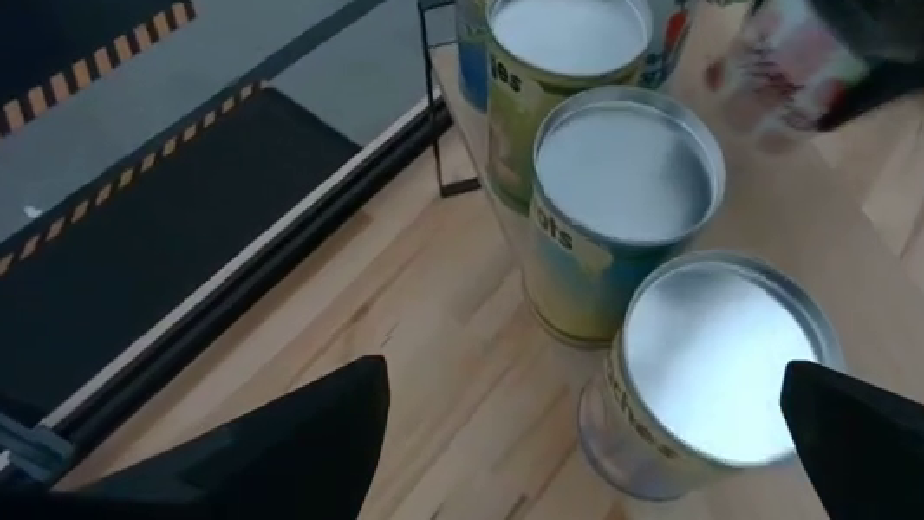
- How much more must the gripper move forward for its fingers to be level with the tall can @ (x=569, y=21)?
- 152mm
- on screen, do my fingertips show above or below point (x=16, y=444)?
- above
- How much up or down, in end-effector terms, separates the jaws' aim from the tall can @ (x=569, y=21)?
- up 81mm
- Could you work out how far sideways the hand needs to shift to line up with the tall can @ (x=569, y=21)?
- left 2mm
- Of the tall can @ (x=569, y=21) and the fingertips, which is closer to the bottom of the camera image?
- the fingertips
